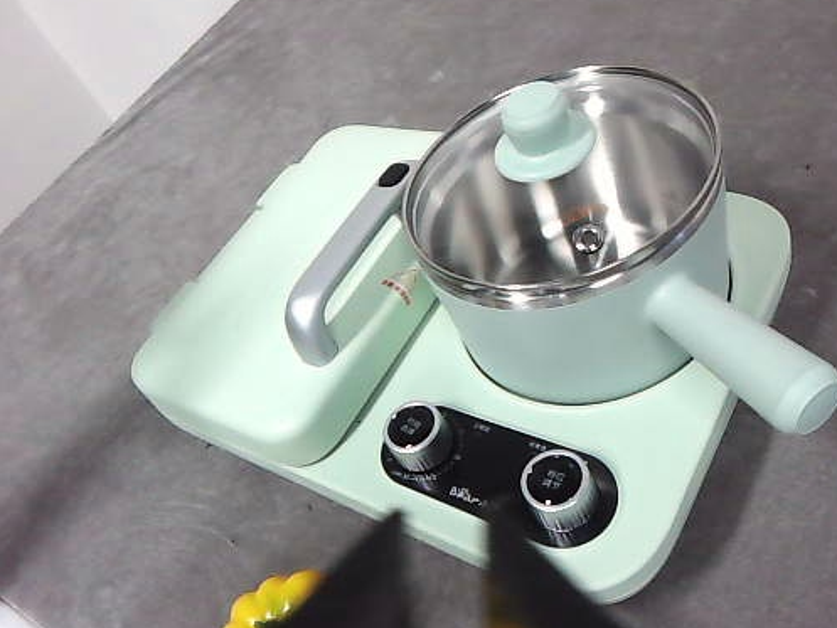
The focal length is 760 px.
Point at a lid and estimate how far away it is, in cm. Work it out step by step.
Pixel: (571, 182)
Opposite edges: (415, 244), (716, 127)
Span in the image = sqrt((716 - 415)^2 + (244 - 127)^2) = 323 px
Actual span: about 15.3 cm
Depth = focal length * actual span / span in the image = 760 * 15.3 / 323 = 36.0 cm
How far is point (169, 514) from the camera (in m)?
0.519
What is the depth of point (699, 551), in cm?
38.1
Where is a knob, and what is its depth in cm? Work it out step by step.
Pixel: (418, 440)
Opposite edges: (394, 413), (442, 460)
Span in the image = sqrt((442 - 394)^2 + (460 - 413)^2) = 67 px
Actual span: about 3.7 cm
Depth = focal length * actual span / span in the image = 760 * 3.7 / 67 = 42.0 cm
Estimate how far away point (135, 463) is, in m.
0.559
